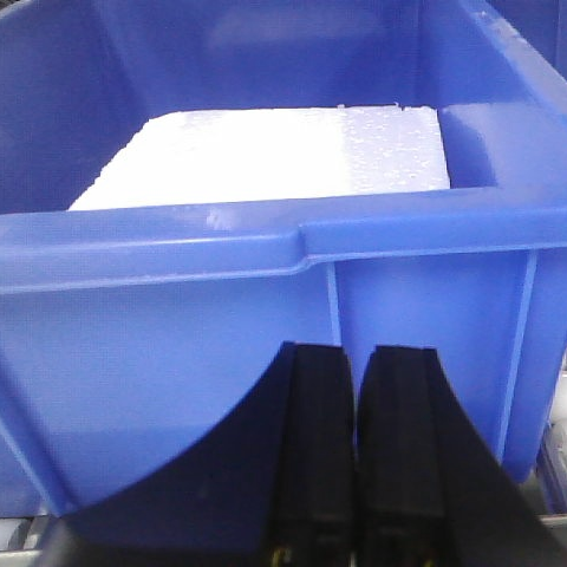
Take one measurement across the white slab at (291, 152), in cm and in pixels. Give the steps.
Physical size: about 24.5 cm
Endpoints: (109, 162), (441, 144)
Size in pixels = sqrt((441 - 109)^2 + (162 - 144)^2) = 332 px
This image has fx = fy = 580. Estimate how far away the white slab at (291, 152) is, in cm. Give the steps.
Distance = focal length * physical size / size in pixels = 580 * 24.5 / 332 = 42.8 cm
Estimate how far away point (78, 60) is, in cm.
49.3
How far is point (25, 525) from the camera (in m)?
0.28
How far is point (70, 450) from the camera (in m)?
0.25
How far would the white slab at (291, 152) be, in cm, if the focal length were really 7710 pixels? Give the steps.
Distance = focal length * physical size / size in pixels = 7710 * 24.5 / 332 = 569.0 cm
